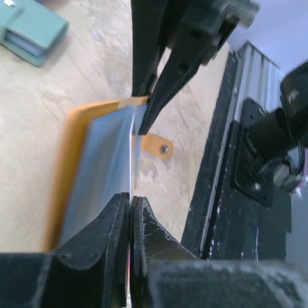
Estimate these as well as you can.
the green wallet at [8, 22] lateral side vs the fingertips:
Left.
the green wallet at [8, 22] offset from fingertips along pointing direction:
20.3cm.
